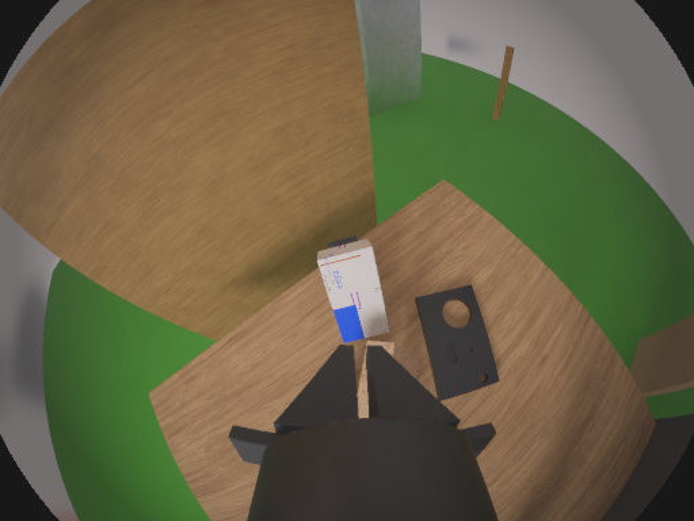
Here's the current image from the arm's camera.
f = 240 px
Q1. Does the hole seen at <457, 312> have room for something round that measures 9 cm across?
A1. no

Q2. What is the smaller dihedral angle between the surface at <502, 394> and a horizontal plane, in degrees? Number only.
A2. 0

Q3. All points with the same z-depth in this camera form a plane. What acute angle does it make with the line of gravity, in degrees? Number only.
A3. 60

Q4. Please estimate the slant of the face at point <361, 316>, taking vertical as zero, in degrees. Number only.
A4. 39

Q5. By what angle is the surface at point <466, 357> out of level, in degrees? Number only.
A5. 1

